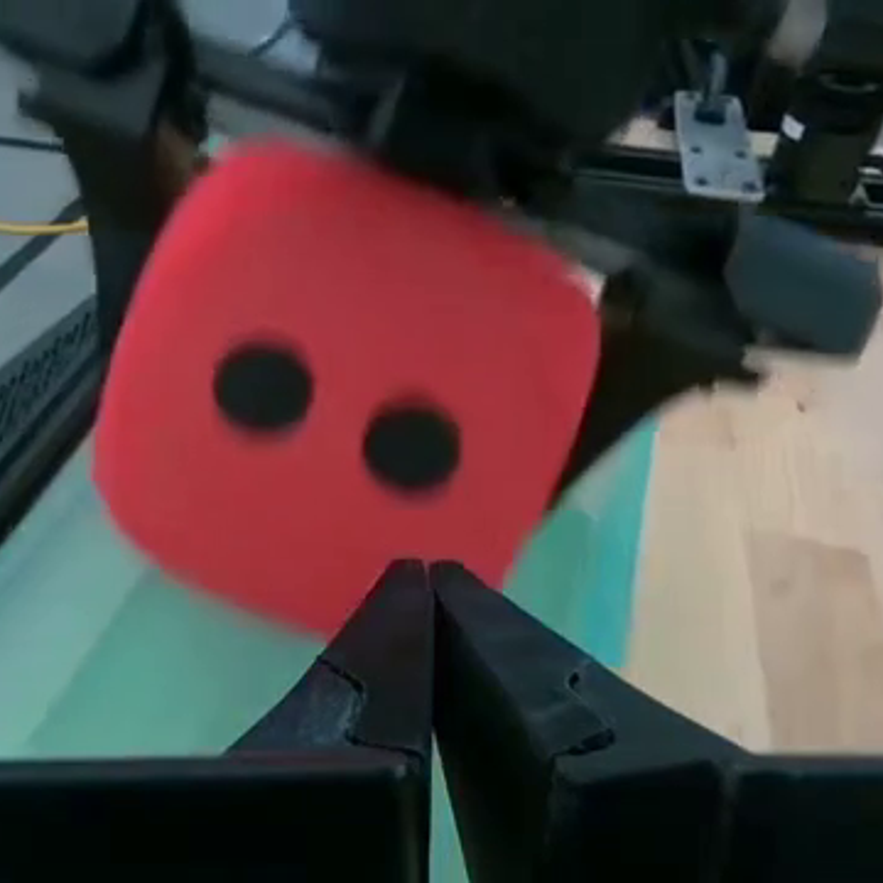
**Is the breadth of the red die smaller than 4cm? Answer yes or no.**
no

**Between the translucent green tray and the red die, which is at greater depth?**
the translucent green tray

